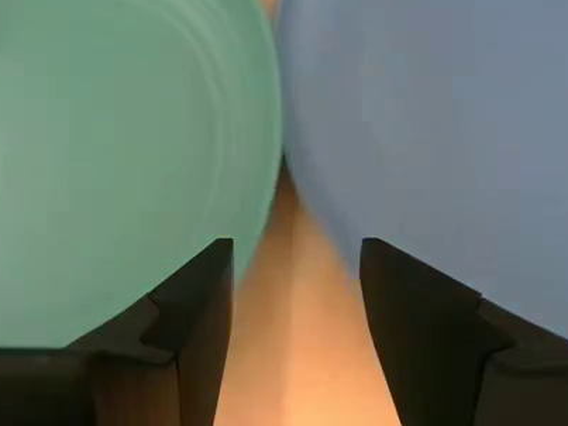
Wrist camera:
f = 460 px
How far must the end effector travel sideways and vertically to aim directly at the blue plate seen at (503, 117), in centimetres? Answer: right 8.4 centimetres, then up 1.8 centimetres
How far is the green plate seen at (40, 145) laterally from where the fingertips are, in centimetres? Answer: left 11.6 centimetres
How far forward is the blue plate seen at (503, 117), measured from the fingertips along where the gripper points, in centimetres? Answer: about 7.3 centimetres
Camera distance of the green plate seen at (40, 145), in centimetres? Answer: about 22.5 centimetres
